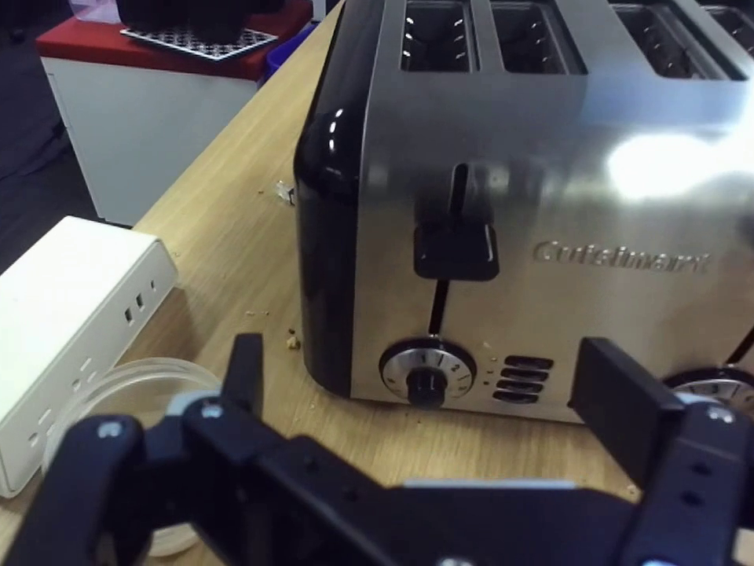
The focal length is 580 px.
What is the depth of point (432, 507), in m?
0.09
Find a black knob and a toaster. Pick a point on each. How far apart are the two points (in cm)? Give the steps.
Black knob: pixel (426, 380), depth ≈ 29.6 cm
Toaster: pixel (558, 148), depth ≈ 23.2 cm
Offset in the image plane ≈ 11.1 cm
Depth offset = 29.6 - 23.2 = 6.4 cm
Straight-line distance = sqrt(offset in the image plane^2 + depth offset^2) = sqrt(11.1^2 + 6.4^2) = 12.8 cm
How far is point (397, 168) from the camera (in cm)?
23.4
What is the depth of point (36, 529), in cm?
8.3
